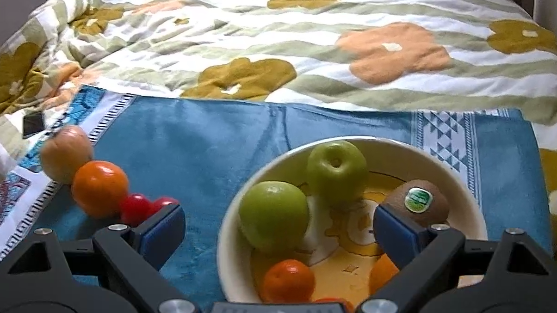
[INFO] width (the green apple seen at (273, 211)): 5.5 cm
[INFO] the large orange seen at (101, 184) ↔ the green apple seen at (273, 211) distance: 18.2 cm
